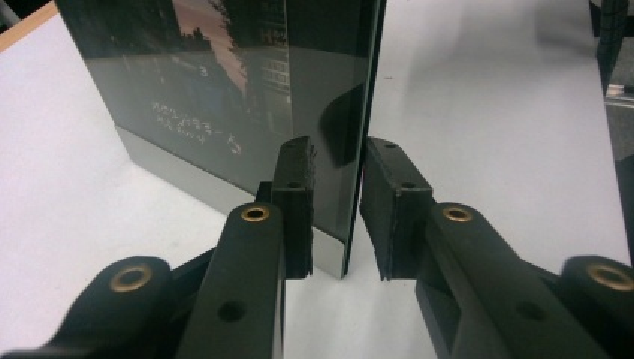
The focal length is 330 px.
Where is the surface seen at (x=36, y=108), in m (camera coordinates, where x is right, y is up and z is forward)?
(-0.226, 0.057, 0.259)

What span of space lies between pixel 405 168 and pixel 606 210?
0.137 meters

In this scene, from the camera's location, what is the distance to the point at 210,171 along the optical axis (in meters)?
0.167

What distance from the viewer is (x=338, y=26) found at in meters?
0.079

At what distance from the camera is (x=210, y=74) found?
0.128 m

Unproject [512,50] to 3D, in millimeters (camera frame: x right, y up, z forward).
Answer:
(142, 94, 234)

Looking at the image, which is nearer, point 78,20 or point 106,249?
point 78,20

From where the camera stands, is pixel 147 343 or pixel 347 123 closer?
pixel 147 343

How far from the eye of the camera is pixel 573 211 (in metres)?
0.158

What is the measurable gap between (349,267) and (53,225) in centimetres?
17.6

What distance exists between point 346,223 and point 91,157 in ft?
0.636

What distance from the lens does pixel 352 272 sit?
0.154 m

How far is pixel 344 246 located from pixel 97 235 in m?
0.144

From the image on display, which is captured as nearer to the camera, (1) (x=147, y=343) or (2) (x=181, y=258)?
(1) (x=147, y=343)

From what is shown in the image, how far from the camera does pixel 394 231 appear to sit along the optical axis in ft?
0.266

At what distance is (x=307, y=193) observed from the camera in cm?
8.1

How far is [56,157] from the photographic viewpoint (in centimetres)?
22.3

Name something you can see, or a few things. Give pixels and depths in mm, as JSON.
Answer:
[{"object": "dark glossy screen", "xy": [226, 90], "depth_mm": 125}]
